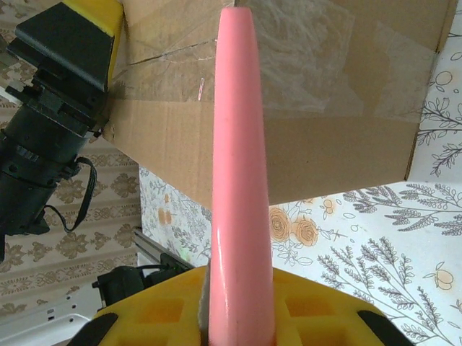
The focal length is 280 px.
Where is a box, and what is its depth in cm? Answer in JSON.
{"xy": [347, 64], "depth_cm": 13.6}
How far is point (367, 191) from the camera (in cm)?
23.1
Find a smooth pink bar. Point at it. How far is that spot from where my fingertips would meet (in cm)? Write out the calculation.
Where the fingertips would meet: pixel (236, 280), depth ≈ 9.3 cm
Smooth pink bar: pixel (241, 274), depth ≈ 5.5 cm
Ahead = object depth - fingertip depth = 5.5 - 9.3 = -3.8 cm
Right of the fingertips ≈ 0.0 cm
Down from the fingertips ≈ -1.6 cm
Total distance = sqrt(ahead^2 + right^2 + down^2) = sqrt((-3.8)^2 + 0.0^2 + (-1.6)^2) = 4.1 cm
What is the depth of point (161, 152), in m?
0.160
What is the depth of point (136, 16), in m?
0.179
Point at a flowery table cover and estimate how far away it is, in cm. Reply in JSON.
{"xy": [384, 244], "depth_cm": 22.2}
